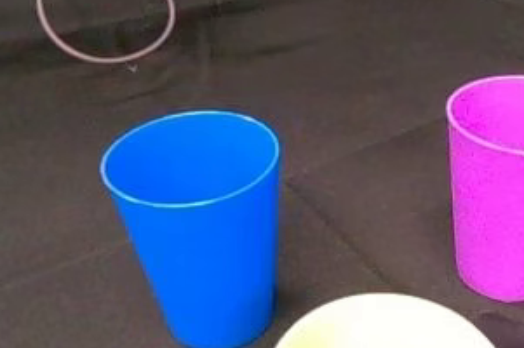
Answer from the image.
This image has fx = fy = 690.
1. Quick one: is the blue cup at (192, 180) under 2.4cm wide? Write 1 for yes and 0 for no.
0
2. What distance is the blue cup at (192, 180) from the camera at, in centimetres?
28.2cm.
